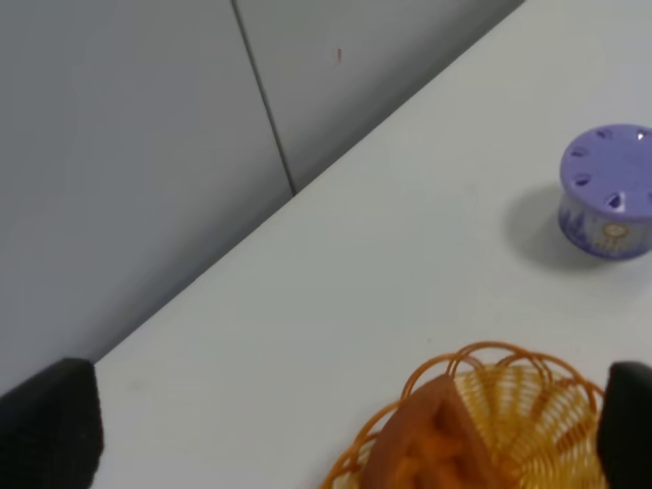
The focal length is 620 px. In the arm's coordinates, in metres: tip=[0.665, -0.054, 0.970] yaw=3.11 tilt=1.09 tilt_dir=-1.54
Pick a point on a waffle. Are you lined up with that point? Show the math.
Waffle: at (428, 449)
Going straight down, the gripper lands: below the picture
Error right in the picture ≈ 0.021 m
Error up in the picture ≈ 0.060 m
Picture right, in the arm's axes = (cos(yaw), sin(yaw)) = (cos(3.11), sin(3.11)) = (-1.000, 0.032)
Picture up, in the arm's axes = (-sin(yaw), cos(yaw)) = (-0.032, -1.000)
Move = error right * picture right + error up * picture up = 0.021 * (-1.000, 0.032) + 0.060 * (-0.032, -1.000) = (-0.023, -0.059) m
Goal = tip + move = (0.665, -0.054) + (-0.023, -0.059) = (0.642, -0.113) m
Distance to move = sqrt((-0.023)^2 + (-0.059)^2) = 0.063 m
Lined up (within 0.02 m)? 0.063 >= 0.02, so no
